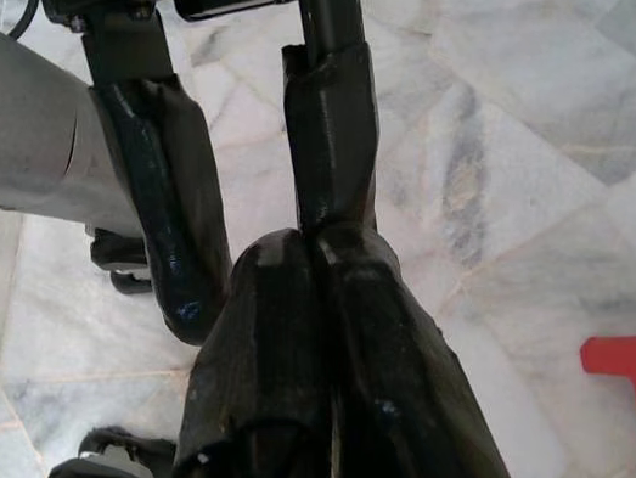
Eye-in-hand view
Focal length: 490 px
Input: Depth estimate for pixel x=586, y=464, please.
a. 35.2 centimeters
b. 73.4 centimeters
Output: b
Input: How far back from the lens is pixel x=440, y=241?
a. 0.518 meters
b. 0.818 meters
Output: b
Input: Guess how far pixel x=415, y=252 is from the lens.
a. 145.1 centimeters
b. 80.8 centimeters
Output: b
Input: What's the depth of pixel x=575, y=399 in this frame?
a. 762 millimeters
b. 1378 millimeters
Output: a
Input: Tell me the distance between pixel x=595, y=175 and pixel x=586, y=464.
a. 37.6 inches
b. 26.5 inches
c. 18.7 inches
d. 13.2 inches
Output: c
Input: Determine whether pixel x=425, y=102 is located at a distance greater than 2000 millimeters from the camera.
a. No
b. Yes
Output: a
